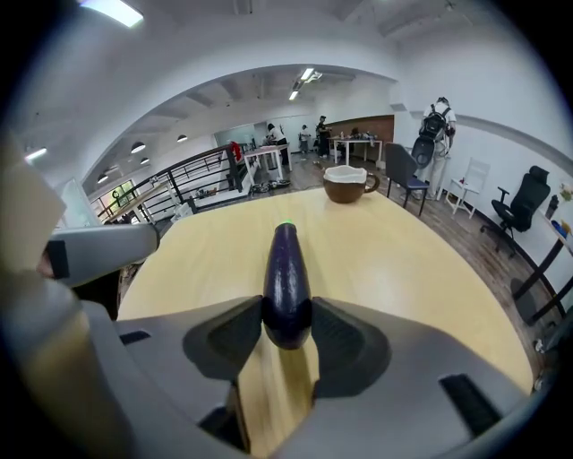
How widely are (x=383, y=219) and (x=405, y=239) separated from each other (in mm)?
65

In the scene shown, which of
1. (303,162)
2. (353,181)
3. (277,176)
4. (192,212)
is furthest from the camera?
(303,162)

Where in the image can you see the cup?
(347,185)

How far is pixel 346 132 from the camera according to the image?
4389 mm

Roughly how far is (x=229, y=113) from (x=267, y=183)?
5.09m

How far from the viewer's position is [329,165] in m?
3.87

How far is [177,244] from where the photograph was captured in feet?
0.87

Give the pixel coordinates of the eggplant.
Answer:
[284,270]

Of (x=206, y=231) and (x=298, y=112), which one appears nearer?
(x=206, y=231)

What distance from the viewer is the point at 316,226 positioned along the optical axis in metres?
0.25

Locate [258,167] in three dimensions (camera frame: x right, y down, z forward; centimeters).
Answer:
(-123.2, -257.5, 508.2)

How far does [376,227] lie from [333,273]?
5.40 inches

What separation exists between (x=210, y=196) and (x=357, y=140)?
13.008ft

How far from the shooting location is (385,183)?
234.0 centimetres

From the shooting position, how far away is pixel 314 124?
5404 mm

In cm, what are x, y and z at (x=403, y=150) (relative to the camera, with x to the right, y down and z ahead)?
(110.1, -77.8, 95.0)

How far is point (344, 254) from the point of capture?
19.2 centimetres

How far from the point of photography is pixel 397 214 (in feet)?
0.81
